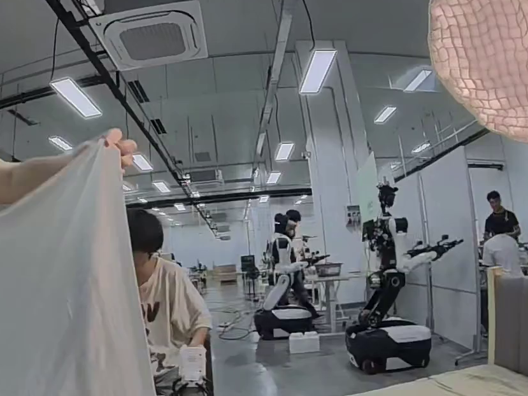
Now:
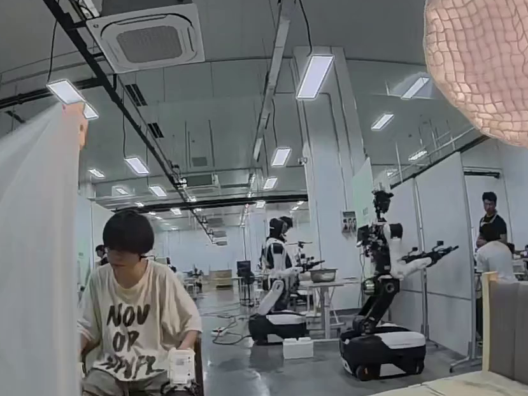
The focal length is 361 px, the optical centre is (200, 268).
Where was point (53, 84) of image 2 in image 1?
[56, 83]
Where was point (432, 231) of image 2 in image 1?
[437, 224]
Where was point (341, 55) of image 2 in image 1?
[344, 48]
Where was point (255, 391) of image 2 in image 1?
[261, 386]
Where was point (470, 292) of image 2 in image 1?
[475, 285]
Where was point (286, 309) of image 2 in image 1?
[292, 304]
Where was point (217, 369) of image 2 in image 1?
[224, 364]
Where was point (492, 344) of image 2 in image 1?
[497, 338]
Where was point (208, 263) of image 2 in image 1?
[212, 258]
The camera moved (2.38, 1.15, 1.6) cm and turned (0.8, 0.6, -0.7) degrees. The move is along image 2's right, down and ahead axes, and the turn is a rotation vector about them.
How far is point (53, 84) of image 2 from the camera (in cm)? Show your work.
In image 1: (56, 83)
Lens distortion: too large to triangulate
Depth by eye: about 390.0 cm
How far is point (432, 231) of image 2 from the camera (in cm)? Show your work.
In image 1: (437, 224)
Lens distortion: too large to triangulate
Depth by eye: about 302.6 cm
